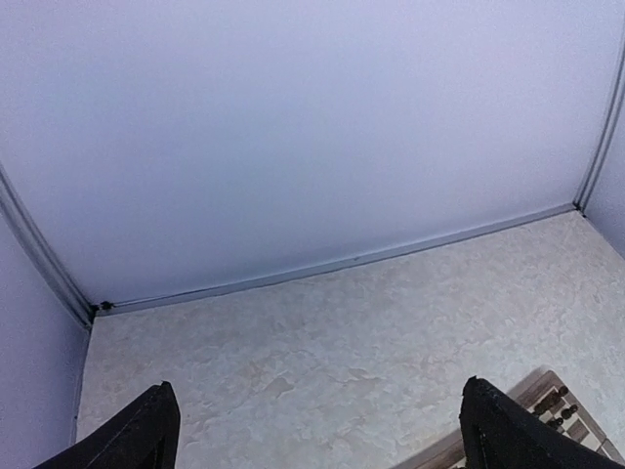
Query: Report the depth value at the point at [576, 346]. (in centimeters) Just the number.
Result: 43.3
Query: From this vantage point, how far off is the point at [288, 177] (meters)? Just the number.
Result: 0.516
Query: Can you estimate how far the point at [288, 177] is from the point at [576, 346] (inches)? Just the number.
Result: 21.6
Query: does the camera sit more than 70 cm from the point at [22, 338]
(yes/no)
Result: no
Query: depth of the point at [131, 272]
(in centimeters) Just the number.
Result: 55.6
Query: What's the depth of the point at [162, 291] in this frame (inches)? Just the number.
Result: 23.8
